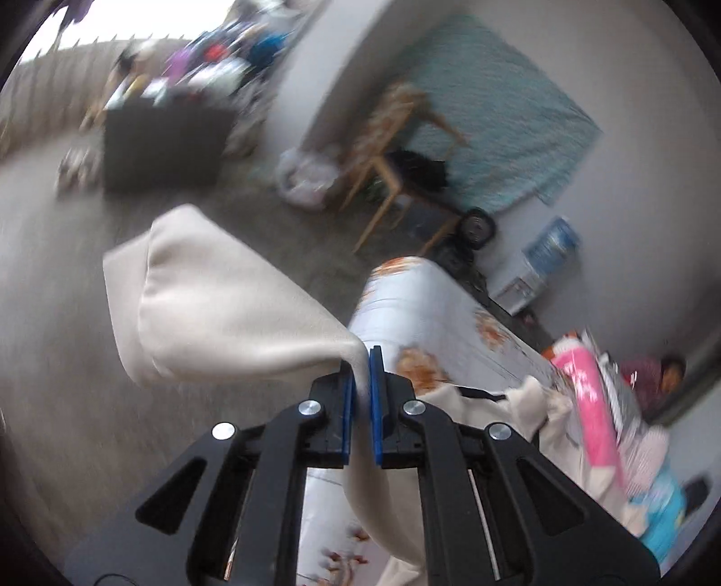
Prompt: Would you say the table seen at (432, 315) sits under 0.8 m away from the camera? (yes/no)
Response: yes

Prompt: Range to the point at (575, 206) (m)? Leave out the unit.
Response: 1.43

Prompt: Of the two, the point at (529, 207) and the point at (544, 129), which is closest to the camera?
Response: point at (544, 129)

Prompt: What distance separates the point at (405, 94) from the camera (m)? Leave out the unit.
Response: 1.25

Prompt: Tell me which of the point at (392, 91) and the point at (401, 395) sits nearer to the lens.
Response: point at (401, 395)

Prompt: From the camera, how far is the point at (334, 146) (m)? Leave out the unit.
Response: 1.46

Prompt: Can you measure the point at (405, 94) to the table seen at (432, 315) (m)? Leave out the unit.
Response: 1.39

